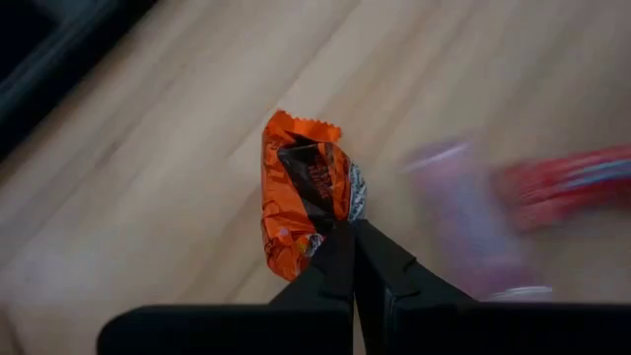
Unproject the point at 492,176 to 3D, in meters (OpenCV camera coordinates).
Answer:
(0.065, -0.002, 0.117)

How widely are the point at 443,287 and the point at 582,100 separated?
0.354 feet

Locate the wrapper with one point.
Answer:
(315,237)

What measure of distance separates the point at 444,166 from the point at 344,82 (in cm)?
6.1

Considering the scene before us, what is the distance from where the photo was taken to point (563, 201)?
0.100 metres

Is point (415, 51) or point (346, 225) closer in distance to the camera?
point (346, 225)

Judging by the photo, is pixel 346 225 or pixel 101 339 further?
pixel 346 225

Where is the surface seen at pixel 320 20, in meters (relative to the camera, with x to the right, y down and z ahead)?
(0.002, -0.086, 0.170)

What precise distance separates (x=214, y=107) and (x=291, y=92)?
43mm

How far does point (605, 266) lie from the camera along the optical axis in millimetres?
99

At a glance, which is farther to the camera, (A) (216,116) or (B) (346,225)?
(A) (216,116)

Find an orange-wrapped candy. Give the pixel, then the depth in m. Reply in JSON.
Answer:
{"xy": [300, 192], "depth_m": 0.112}

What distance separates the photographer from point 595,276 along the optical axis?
9.8 cm

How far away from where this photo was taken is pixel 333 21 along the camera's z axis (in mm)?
168

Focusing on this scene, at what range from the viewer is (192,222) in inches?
5.72

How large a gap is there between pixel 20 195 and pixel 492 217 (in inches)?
9.62

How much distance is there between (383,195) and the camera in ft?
0.414

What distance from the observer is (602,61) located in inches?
4.83

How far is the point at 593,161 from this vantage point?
0.102 m
